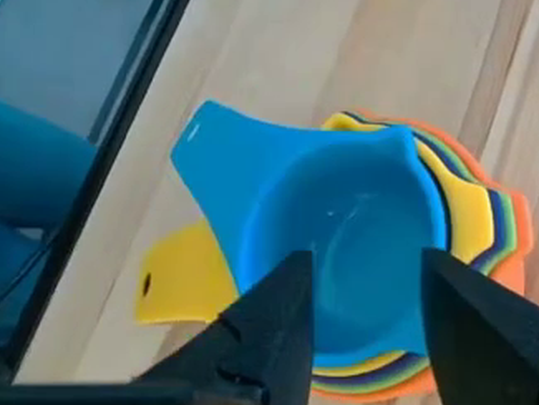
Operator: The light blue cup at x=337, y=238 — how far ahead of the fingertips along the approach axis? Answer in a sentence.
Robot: In the pointing direction, the distance still to close between the jaws and the light blue cup at x=337, y=238 is 60 millimetres.
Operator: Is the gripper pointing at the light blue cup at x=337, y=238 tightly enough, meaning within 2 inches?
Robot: Yes
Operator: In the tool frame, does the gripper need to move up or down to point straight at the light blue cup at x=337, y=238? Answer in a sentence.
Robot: In the gripper's own frame, the vertical direction toward the light blue cup at x=337, y=238 is down.
